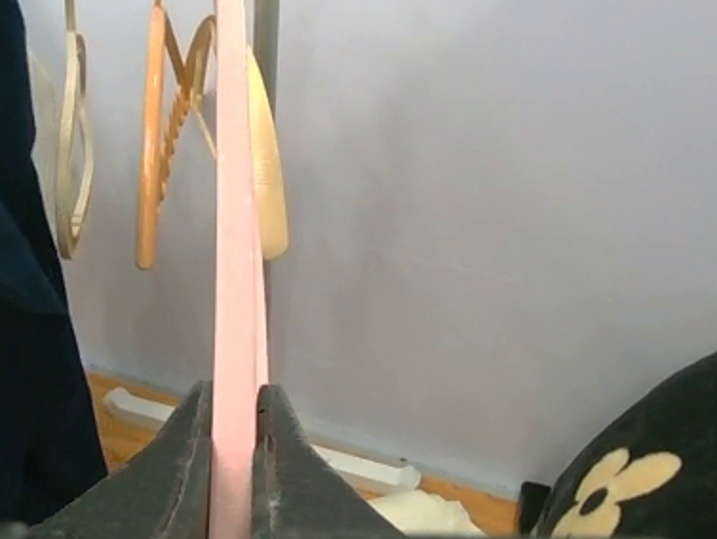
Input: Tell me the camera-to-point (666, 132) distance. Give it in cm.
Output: 68.2 cm.
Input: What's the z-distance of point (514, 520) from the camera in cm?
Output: 78.2 cm.
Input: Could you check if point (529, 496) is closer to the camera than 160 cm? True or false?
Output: True.
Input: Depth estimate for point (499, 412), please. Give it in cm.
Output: 82.3 cm.
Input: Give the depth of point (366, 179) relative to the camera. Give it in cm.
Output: 77.9 cm.
